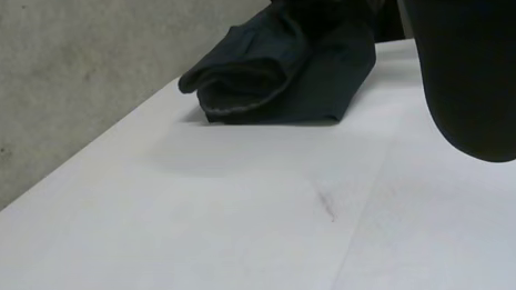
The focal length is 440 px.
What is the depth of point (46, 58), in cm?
74.3
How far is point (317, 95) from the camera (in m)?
0.580
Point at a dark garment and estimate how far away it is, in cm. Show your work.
Position in the image: (292, 66)
Endpoints: (198, 64), (374, 58)
Span in the image = sqrt((374 - 198)^2 + (64 - 58)^2) = 176 px
Actual span ≈ 25.2 cm
Depth = focal length * actual span / span in the image = 440 * 25.2 / 176 = 63.0 cm
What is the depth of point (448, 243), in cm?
32.4
